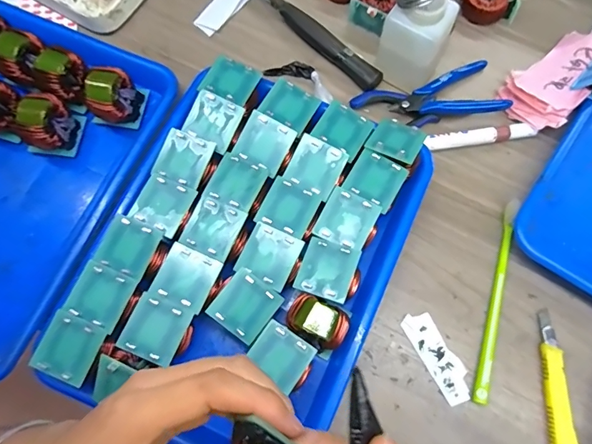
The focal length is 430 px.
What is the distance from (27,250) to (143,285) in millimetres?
144

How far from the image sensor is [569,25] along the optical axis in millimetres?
490

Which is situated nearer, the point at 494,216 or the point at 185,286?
the point at 185,286

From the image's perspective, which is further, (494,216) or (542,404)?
(494,216)

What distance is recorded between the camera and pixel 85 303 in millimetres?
353

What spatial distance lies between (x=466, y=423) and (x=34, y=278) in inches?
16.09

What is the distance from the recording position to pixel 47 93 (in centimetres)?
42.6

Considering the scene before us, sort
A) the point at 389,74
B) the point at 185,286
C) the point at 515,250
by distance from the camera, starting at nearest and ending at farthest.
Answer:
1. the point at 185,286
2. the point at 515,250
3. the point at 389,74

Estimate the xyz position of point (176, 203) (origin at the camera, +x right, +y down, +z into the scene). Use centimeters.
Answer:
(-10.3, -1.5, 37.8)

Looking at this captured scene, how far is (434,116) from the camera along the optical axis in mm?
441

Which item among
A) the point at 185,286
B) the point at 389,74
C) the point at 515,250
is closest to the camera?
the point at 185,286

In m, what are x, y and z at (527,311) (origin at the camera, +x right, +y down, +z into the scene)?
(0.212, 0.083, 0.381)

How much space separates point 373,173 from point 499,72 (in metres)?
0.219

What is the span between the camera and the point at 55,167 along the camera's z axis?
44.4 cm

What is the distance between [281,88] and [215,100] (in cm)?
6.2

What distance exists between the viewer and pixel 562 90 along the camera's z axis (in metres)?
0.430

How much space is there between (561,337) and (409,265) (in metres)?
0.152

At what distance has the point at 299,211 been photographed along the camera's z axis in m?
0.372

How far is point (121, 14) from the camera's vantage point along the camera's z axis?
19.20 inches

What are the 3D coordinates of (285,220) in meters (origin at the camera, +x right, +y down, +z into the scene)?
(-0.009, -0.001, 0.369)

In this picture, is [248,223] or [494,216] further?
[494,216]

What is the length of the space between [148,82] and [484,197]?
1.179 ft

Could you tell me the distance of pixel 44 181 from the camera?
1.444 ft
